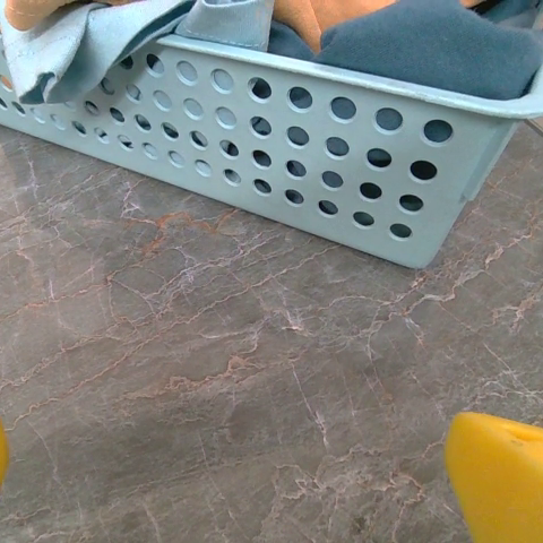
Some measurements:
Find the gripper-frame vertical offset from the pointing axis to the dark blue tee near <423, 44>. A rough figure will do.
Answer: Move 0.07 m up.
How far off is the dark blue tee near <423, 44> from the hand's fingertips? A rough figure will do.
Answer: Around 0.11 m, I'd say.
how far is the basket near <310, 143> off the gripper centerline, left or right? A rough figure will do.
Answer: About 0.03 m to the right.
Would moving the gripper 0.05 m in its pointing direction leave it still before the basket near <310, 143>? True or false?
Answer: True
